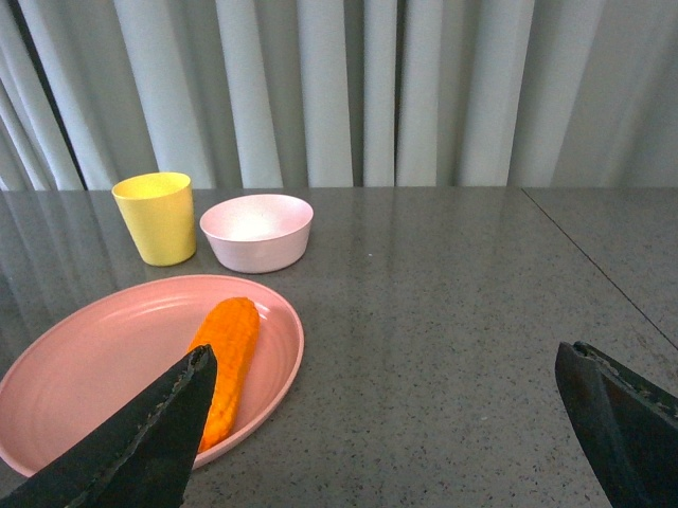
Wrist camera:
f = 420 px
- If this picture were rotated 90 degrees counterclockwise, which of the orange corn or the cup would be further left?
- The cup.
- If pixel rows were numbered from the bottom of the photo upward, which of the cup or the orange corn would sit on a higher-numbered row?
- The cup.
